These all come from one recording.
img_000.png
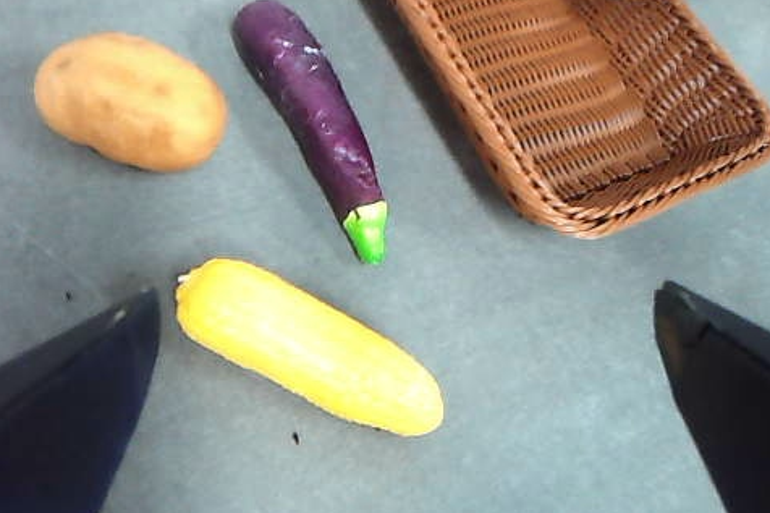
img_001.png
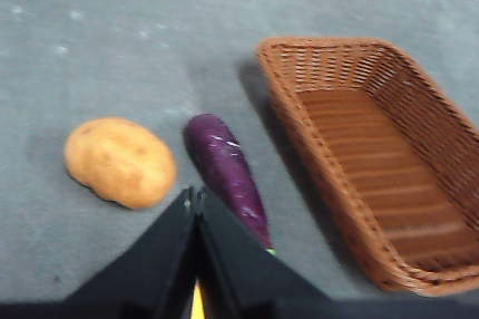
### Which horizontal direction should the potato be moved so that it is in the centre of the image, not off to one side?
Right.

